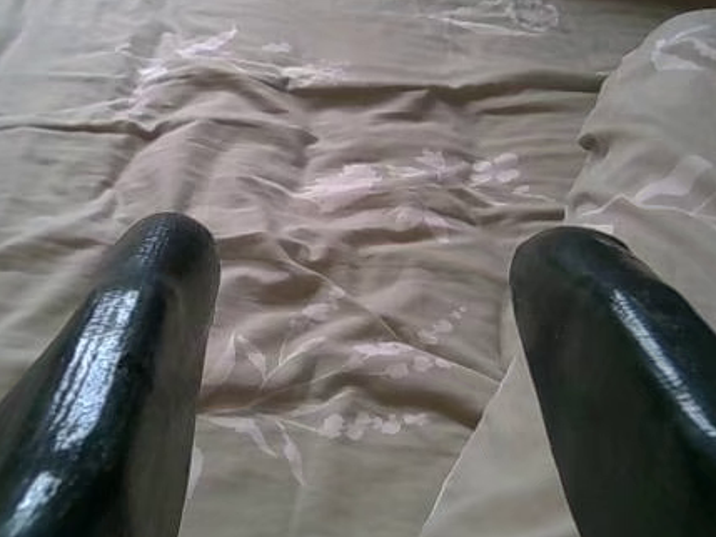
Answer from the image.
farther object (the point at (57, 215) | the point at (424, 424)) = the point at (57, 215)
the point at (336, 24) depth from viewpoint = 69.4 cm
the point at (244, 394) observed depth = 41.2 cm
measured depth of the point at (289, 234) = 50.1 cm
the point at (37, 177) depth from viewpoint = 51.0 cm
